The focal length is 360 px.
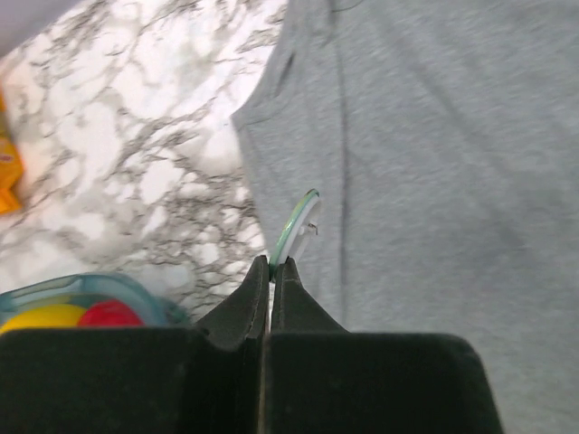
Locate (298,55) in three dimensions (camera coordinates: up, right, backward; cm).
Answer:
(16.0, 0.6, -34.1)

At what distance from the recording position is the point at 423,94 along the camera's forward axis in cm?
30.4

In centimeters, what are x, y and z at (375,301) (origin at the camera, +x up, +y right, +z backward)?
(-7.0, 7.3, -30.9)

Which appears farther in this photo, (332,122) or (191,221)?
(191,221)

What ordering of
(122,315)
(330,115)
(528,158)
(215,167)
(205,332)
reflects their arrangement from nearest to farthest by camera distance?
(205,332) < (528,158) < (122,315) < (330,115) < (215,167)

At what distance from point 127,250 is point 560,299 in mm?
405

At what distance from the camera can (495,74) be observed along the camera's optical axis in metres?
0.285

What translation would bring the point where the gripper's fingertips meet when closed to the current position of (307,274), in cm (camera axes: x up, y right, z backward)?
(-3.0, 2.0, -17.9)

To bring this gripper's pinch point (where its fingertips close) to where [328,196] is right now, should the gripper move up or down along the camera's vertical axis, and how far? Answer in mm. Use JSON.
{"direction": "up", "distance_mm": 41}

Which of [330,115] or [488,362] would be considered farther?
[330,115]

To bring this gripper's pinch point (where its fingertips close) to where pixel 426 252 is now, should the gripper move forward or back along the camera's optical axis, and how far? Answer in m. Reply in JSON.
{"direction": "forward", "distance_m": 0.149}

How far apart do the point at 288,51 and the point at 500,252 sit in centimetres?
26.3

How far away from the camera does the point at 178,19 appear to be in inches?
15.03

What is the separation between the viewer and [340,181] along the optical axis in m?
0.324

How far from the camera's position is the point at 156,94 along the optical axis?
38.5cm

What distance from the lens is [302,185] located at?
0.334 meters

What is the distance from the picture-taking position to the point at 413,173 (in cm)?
30.5

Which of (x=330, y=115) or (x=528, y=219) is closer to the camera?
(x=528, y=219)

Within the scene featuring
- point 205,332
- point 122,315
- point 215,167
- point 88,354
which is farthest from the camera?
point 215,167

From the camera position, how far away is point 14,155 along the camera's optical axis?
43.0 cm

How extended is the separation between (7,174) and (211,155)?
25.9cm

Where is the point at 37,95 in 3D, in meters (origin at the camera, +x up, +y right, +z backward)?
(0.156, -0.316, -0.435)

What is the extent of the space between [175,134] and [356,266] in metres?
0.234

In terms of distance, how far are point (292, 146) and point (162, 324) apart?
0.194 metres

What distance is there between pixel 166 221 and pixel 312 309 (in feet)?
1.040

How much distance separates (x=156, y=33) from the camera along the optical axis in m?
0.389

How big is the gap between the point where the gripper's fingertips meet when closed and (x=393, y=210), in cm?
18.8
